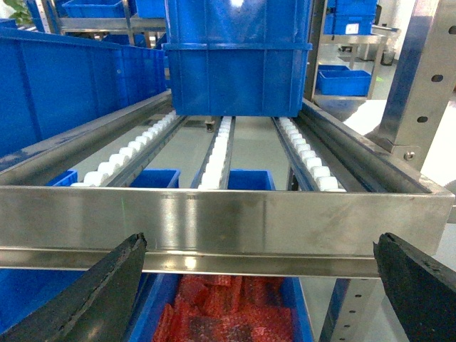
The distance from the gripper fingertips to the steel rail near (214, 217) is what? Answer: Approximately 16.8 centimetres.
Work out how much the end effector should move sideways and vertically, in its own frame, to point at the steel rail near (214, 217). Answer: Left by 2.8 centimetres / down by 9.6 centimetres.
